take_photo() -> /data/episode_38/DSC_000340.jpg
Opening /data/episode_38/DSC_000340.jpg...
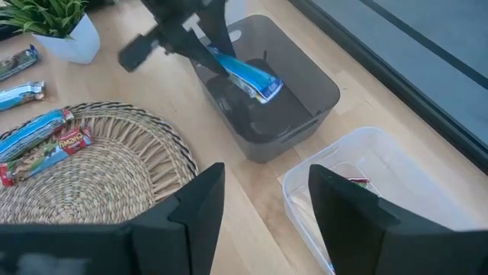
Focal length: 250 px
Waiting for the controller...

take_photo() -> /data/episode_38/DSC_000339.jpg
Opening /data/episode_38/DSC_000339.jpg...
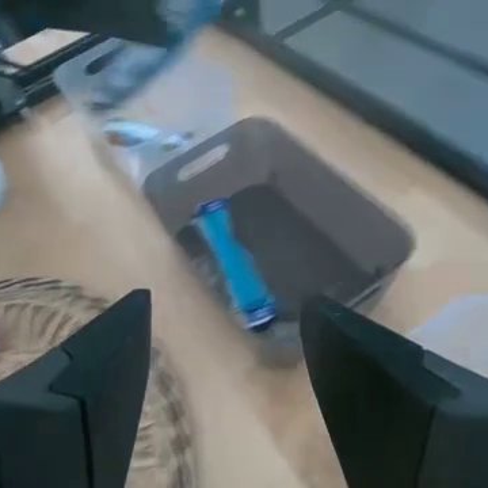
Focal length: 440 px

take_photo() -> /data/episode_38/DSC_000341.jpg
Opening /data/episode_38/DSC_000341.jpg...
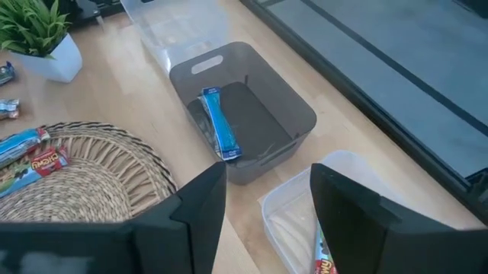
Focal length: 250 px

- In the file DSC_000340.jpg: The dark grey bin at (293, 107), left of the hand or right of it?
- right
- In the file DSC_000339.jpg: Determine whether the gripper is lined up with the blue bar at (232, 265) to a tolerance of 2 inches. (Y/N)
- N
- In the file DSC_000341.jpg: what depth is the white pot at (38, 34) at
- 14.5 inches
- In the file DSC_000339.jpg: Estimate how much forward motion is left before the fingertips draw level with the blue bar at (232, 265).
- 10.4 inches
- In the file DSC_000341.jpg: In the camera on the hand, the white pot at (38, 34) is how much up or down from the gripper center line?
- up 2.8 inches
